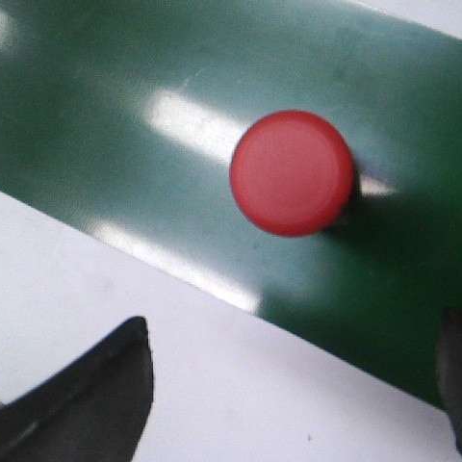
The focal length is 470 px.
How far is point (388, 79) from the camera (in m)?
0.211
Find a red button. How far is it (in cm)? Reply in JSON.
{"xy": [291, 167], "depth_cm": 11.7}
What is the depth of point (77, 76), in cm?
23.3
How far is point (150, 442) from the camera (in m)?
0.304
